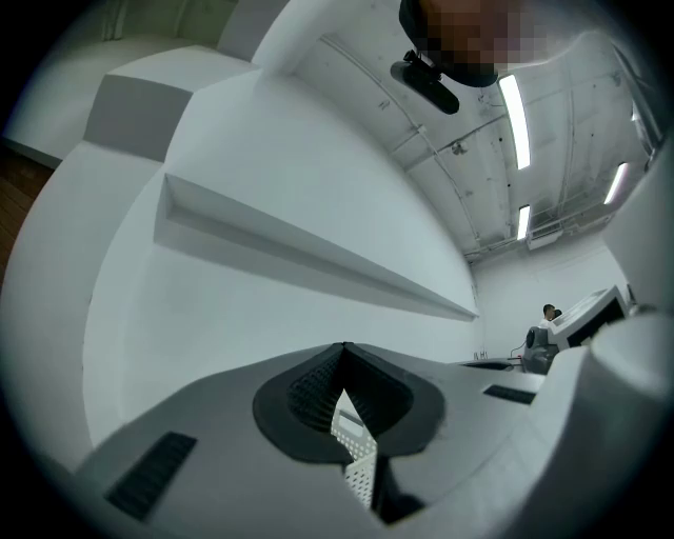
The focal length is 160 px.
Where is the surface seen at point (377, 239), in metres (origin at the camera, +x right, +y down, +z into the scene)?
(0.200, -0.146, 0.805)

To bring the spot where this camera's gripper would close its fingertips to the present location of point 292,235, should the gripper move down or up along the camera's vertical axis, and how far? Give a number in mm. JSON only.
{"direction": "up", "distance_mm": 169}

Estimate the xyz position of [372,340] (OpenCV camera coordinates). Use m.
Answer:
(0.178, 0.393, 0.799)

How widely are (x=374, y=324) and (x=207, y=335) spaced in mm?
759

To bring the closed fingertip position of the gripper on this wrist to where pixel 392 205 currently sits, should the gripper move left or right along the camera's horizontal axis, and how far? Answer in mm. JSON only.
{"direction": "right", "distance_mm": 380}

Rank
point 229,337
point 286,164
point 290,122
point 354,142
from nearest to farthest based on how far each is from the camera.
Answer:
point 229,337 < point 286,164 < point 290,122 < point 354,142

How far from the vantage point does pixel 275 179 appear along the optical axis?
19.42 inches

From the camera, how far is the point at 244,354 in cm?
42.4

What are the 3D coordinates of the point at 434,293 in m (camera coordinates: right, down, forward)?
(0.789, 0.213, 1.194)

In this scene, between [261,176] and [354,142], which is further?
[354,142]

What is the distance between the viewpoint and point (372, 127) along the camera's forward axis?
135.5 cm

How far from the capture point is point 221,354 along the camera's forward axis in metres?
0.381

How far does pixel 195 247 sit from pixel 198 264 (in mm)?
58

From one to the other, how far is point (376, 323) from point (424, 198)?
80.47 inches

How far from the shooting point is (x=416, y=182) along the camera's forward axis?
1.947m

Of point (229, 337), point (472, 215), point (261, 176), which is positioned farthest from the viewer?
point (472, 215)

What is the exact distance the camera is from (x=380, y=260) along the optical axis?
76.5cm

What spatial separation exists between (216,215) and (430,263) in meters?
1.490

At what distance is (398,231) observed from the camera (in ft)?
3.351

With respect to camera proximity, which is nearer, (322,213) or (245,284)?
(245,284)

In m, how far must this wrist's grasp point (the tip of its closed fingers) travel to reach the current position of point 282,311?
0.501

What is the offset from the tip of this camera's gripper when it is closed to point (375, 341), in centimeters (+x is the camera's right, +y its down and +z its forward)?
(19.1, 35.3, 70.2)

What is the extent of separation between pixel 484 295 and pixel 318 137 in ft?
16.893

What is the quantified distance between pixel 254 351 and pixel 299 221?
45.5 centimetres

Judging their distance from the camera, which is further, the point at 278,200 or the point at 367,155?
the point at 367,155

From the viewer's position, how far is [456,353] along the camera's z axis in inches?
70.43

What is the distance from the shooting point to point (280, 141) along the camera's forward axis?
1.829 ft
